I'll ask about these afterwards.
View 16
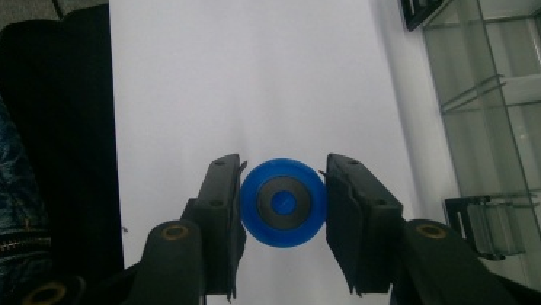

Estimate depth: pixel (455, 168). 0.164m.
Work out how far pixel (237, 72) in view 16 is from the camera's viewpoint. 0.168m.
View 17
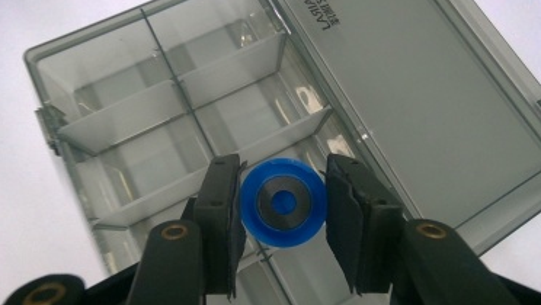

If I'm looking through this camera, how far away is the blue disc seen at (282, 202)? 0.089m.
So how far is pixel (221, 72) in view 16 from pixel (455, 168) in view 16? 0.130m.
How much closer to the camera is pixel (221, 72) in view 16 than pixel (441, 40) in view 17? 0.054m.
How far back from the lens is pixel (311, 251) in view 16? 0.155m.
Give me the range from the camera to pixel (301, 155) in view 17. 0.196m.
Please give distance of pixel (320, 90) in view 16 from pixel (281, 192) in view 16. 0.094m.
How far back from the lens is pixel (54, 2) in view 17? 0.212m.
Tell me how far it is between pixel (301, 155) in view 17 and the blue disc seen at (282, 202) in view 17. 0.108m.
